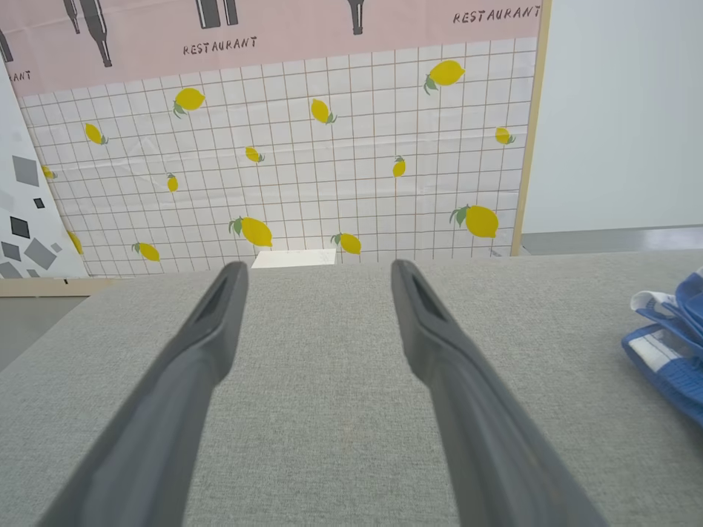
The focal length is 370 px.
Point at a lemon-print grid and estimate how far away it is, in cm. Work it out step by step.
Position in the image: (323, 190)
Endpoints: (52, 186), (524, 146)
Size in the image = √((524 - 52)² + (186 - 146)²) = 474 px
True size ≈ 125.9 cm
Depth = focal length · true size / size in the image = 370 · 125.9 / 474 = 98.3 cm
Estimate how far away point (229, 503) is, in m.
0.22
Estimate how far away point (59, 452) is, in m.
0.27
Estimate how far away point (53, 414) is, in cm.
30.3
